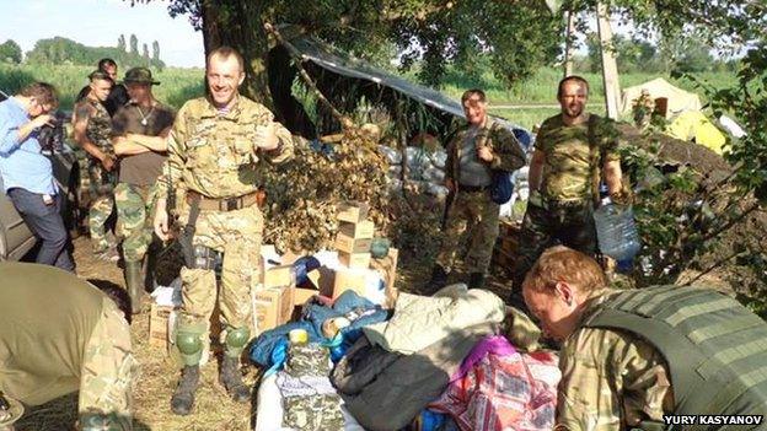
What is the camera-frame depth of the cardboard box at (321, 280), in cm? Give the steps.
Opposite edges: (322, 266), (322, 295)
Real size across the line of sight ≈ 21.0 cm
Size in pixels = 295 − 266 = 29 px
Focal length ≈ 740 px
Depth = focal length × real size ÷ size in pixels = 740 × 21.0 ÷ 29 = 535.9 cm
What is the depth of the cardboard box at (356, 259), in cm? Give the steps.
Opposite edges: (338, 256), (370, 258)
Real size across the line of sight ≈ 24.2 cm
Size in pixels = √((370 − 338)² + (258 − 256)²) = 32 px
Depth = focal length × real size ÷ size in pixels = 740 × 24.2 ÷ 32 = 559.6 cm
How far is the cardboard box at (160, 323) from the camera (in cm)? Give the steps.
Opposite edges: (161, 305), (159, 347)
Real size across the line of sight ≈ 27.0 cm
Size in pixels = √((161 − 159)² + (347 − 305)²) = 42 px
Depth = focal length × real size ÷ size in pixels = 740 × 27.0 ÷ 42 = 475.7 cm
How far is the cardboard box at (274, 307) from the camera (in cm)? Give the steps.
Opposite edges: (262, 287), (262, 332)
Real size across the line of sight ≈ 29.3 cm
Size in pixels = 332 − 287 = 45 px
Depth = focal length × real size ÷ size in pixels = 740 × 29.3 ÷ 45 = 481.8 cm
